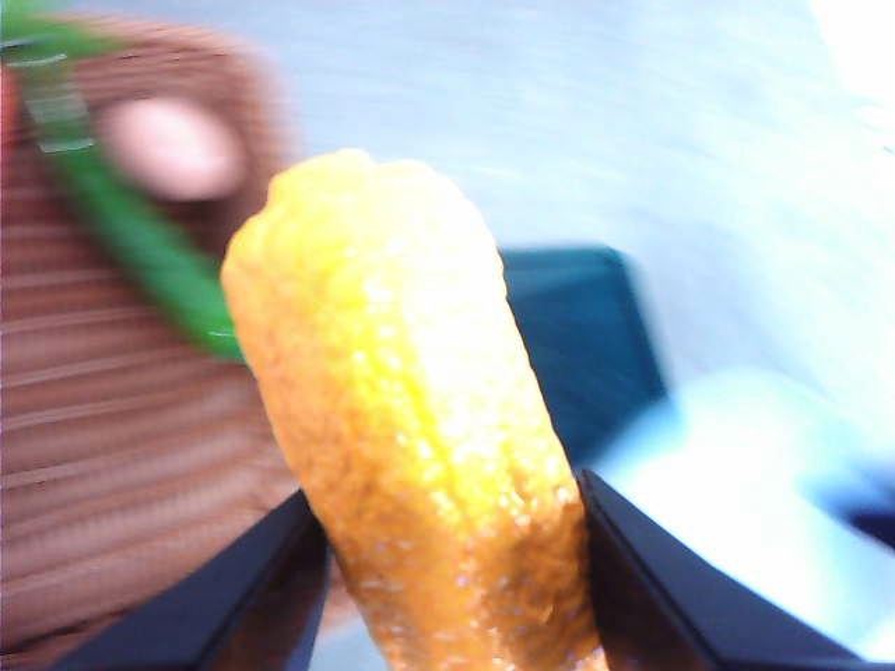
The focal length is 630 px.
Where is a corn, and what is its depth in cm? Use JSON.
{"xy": [407, 421], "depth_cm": 8.6}
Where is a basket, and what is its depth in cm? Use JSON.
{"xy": [126, 421], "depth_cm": 29.9}
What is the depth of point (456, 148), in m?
0.471
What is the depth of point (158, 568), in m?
0.288
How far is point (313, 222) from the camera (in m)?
0.090
